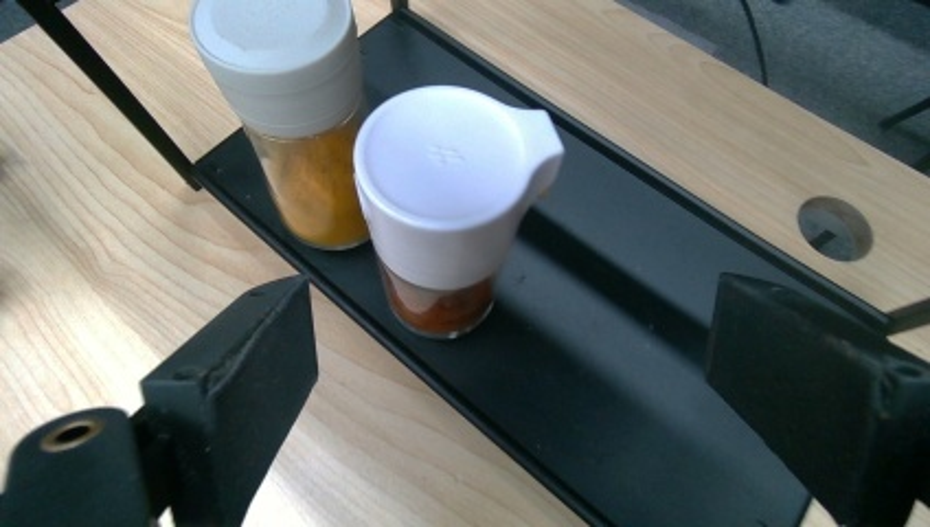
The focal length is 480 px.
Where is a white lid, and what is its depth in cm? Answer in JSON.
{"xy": [275, 45], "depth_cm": 16.1}
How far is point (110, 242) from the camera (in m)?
0.29
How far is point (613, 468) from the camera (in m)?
0.24
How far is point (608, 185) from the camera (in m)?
0.31
